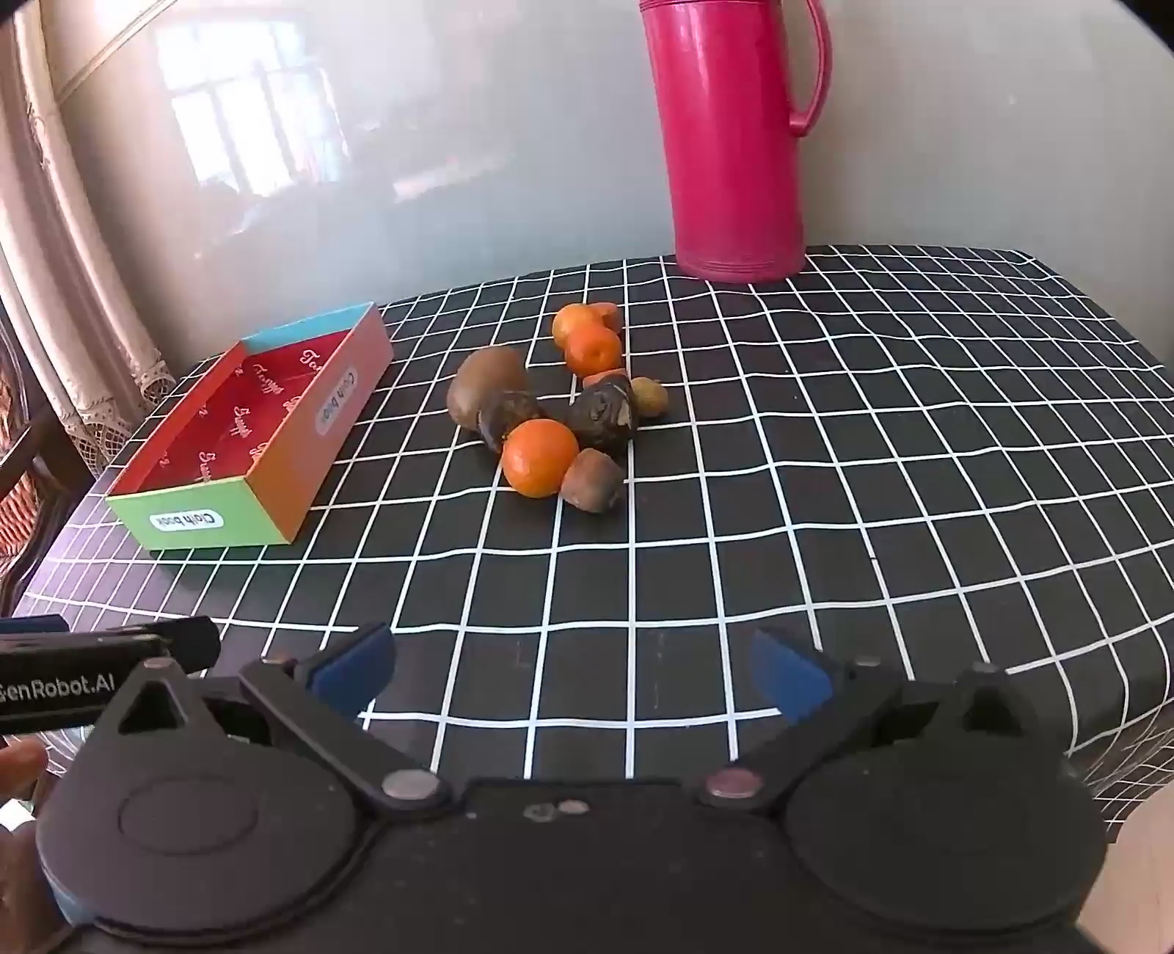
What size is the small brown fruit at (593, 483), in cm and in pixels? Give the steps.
Actual size ≈ 3.0 cm
Opposite edges: (579, 509), (610, 457)
Size in pixels = √((610 - 579)² + (509 - 457)²) = 61 px
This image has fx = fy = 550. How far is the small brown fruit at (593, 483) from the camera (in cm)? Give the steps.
Depth = focal length · actual size / size in pixels = 550 · 3.0 / 61 = 27.0 cm
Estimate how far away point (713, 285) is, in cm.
46.7
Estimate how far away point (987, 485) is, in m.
0.241
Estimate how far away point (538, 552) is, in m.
0.272
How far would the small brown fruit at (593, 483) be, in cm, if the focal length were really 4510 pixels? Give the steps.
Depth = focal length · actual size / size in pixels = 4510 · 3.0 / 61 = 221.8 cm
